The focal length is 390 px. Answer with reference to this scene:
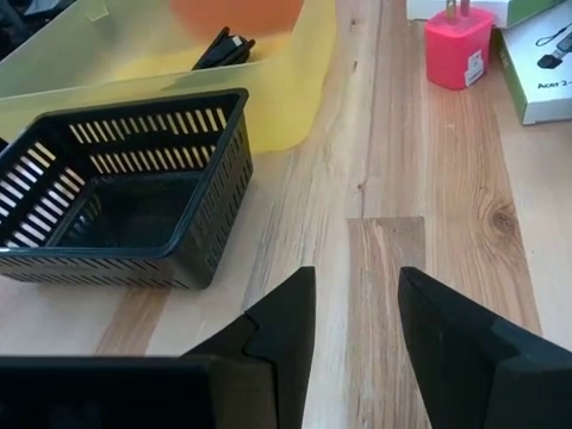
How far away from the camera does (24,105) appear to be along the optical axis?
0.270m

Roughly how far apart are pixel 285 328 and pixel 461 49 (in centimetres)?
22.5

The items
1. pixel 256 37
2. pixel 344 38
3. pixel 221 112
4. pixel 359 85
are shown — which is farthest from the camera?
pixel 256 37

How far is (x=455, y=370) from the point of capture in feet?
0.221

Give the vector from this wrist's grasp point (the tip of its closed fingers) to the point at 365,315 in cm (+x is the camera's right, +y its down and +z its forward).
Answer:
(1.4, 2.5, 6.1)

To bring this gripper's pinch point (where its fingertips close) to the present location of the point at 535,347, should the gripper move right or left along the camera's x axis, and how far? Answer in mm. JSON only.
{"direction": "right", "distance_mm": 19}

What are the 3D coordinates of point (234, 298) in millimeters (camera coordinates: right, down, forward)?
(-25, 42, 196)

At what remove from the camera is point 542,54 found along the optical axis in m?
0.221

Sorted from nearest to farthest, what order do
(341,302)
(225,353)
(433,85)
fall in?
(225,353)
(341,302)
(433,85)

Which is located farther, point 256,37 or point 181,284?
point 256,37

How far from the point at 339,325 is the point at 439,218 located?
0.244 ft

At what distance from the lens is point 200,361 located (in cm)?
3.7

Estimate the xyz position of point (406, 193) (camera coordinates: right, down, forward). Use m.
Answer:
(0.066, -0.011, 0.206)

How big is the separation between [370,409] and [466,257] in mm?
80

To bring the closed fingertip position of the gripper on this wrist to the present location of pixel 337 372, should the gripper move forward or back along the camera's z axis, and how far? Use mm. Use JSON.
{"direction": "forward", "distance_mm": 49}

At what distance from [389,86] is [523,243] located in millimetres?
155

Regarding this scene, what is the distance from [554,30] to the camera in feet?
0.761

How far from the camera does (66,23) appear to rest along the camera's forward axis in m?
0.376

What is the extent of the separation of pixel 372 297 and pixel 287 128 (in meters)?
0.123

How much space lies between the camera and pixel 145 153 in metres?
0.262

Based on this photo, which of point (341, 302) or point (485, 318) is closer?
point (485, 318)

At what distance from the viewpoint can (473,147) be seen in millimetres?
213

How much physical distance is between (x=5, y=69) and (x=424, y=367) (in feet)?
1.236

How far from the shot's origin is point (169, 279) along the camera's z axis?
183 millimetres

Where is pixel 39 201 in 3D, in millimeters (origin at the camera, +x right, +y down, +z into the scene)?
(-155, -8, 259)

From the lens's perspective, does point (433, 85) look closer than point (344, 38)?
Yes

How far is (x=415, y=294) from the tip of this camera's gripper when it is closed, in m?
0.023
